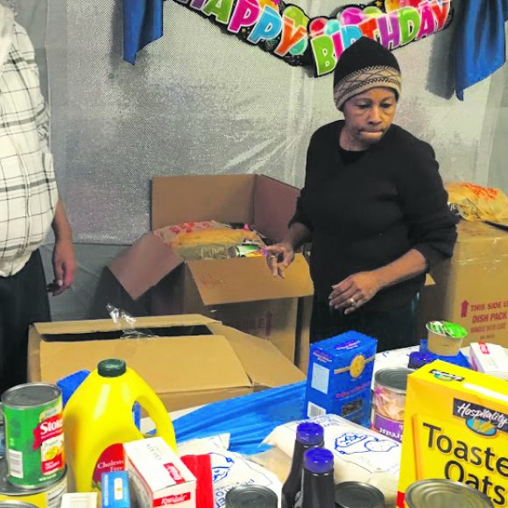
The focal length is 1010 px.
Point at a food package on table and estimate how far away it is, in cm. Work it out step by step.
Location: (349, 452)
Edges: (277, 427), (398, 469)
Span in pixels = √((398 − 277)² + (469 − 427)²) = 128 px
Real span ≈ 17.4 cm
Depth = focal length × real span ÷ span in pixels = 1010 × 17.4 ÷ 128 = 137.3 cm
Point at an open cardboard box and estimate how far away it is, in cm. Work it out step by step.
Location: (164, 357)
Edges: (31, 344), (302, 373)
Span in pixels = √((302 − 31)² + (373 − 344)²) = 273 px
Real span ≈ 47.8 cm
Depth = focal length × real span ÷ span in pixels = 1010 × 47.8 ÷ 273 = 176.8 cm
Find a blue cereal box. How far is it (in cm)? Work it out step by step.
Location: (341, 377)
Edges: (335, 414), (349, 332)
Span in pixels = √((349 − 335)² + (414 − 332)²) = 83 px
Real span ≈ 12.4 cm
Depth = focal length × real span ÷ span in pixels = 1010 × 12.4 ÷ 83 = 150.9 cm
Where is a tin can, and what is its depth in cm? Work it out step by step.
Location: (33, 434)
Edges: (31, 383), (34, 487)
Span in pixels = √((34 − 31)² + (487 − 383)²) = 104 px
Real span ≈ 12.4 cm
Depth = focal length × real span ÷ span in pixels = 1010 × 12.4 ÷ 104 = 120.4 cm
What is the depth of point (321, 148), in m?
2.109
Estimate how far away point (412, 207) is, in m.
1.976
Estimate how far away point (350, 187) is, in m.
1.998
